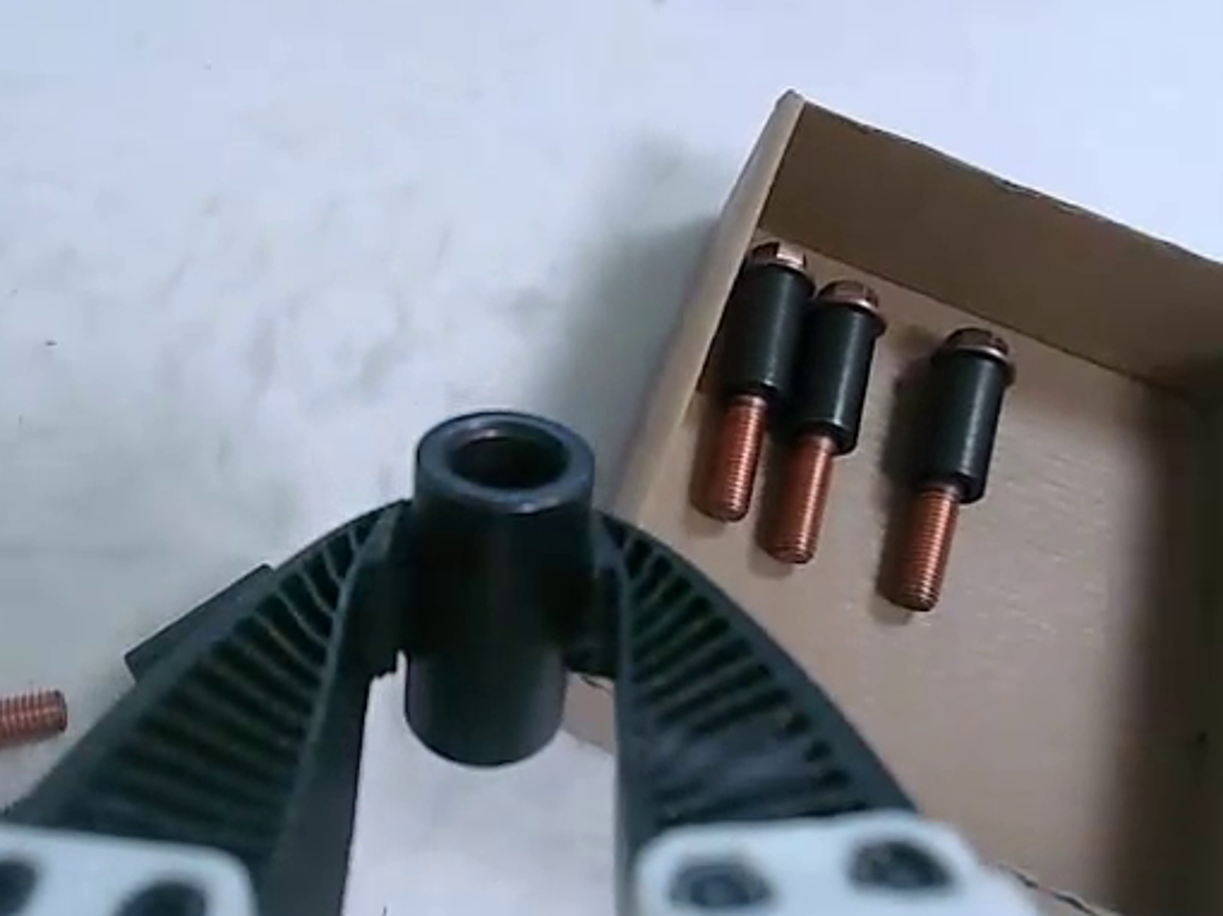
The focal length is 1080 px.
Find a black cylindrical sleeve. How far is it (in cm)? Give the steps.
Pixel: (495, 653)
Opposite edges: (495, 765), (518, 413)
Apparent size = sqrt((518 - 495)**2 + (765 - 413)**2) = 353 px
Real size ~ 4.2 cm
Depth = focal length * real size / apparent size = 1080 * 4.2 / 353 = 12.8 cm
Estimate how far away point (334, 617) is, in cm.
11.1
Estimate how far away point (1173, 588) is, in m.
0.27
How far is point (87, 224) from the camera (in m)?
0.28
